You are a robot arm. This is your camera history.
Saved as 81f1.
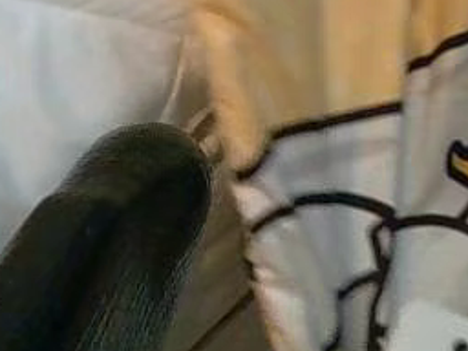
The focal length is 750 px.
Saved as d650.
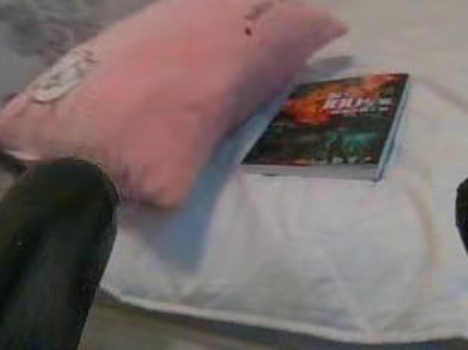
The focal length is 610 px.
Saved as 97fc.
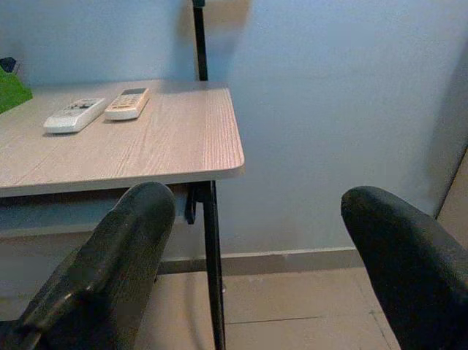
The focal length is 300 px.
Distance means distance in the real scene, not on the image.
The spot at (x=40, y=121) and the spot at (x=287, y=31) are 0.52 m apart.
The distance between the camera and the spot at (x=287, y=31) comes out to 0.66 m.
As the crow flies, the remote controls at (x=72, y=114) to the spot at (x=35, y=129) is 0.07 m.
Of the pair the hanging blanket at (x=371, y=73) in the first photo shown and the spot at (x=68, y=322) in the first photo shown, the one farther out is the hanging blanket at (x=371, y=73) in the first photo shown.
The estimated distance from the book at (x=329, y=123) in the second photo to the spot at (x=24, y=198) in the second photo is 0.59 m.
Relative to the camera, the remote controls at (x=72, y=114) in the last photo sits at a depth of 0.43 m.
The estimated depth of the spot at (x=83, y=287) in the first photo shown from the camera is 0.07 m.
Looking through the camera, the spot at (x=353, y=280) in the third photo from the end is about 0.34 m away.
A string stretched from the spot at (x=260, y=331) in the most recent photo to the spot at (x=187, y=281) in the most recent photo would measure 0.29 m.
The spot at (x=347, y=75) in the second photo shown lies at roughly 0.76 m from the camera.
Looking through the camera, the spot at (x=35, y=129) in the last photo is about 0.44 m away.
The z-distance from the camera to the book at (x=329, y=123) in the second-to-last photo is 0.66 m.
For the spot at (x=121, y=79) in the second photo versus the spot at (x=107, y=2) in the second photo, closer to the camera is the spot at (x=121, y=79) in the second photo.
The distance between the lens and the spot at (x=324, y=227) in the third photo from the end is 0.33 m.
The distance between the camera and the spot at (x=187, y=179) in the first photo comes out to 0.10 m.
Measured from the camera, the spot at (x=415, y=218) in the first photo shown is 0.37 m away.
